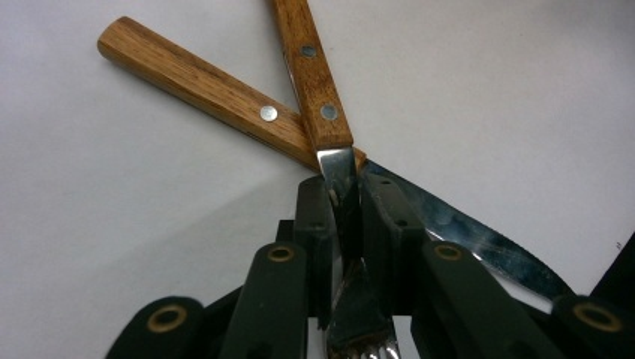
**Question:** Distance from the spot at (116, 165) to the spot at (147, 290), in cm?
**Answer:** 4.1

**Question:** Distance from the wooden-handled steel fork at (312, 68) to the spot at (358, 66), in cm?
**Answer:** 3.4

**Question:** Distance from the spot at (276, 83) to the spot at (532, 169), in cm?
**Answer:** 11.7

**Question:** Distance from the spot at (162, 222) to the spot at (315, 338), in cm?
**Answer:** 5.8

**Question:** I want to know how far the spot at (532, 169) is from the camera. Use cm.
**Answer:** 14.2

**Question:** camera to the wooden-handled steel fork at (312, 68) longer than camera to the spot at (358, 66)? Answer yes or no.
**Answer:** no

